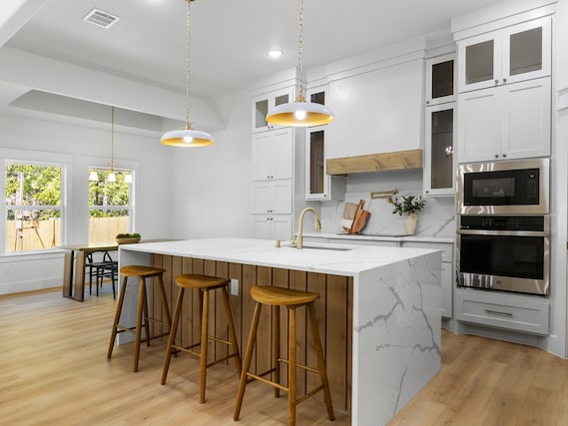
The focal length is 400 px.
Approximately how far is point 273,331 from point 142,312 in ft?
3.82

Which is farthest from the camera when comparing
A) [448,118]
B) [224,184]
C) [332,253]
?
[224,184]

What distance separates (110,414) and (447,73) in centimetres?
405

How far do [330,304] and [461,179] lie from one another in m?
2.06

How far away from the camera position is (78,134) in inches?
245

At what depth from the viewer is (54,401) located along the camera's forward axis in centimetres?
242

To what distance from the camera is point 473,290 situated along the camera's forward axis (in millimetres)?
3614

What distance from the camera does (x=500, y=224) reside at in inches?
136

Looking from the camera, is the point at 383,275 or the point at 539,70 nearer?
the point at 383,275

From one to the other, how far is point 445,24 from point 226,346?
11.6 ft

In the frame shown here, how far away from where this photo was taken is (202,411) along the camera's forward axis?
2.31 meters

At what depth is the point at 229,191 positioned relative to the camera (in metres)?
6.31

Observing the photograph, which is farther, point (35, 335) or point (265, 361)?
point (35, 335)

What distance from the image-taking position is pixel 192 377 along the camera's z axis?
2778mm

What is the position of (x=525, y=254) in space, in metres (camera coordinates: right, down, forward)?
(2.04, 0.36, 3.34)

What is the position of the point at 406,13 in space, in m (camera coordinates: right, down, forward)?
(1.11, -1.81, 3.58)

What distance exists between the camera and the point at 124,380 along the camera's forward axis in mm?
2718

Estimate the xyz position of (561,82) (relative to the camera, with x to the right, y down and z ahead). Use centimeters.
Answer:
(220, -104, 313)

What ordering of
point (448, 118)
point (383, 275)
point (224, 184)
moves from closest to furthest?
point (383, 275), point (448, 118), point (224, 184)

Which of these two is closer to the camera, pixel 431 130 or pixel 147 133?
pixel 431 130

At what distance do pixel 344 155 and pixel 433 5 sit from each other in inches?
69.0

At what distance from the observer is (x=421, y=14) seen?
11.8 ft

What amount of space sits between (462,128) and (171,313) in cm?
313
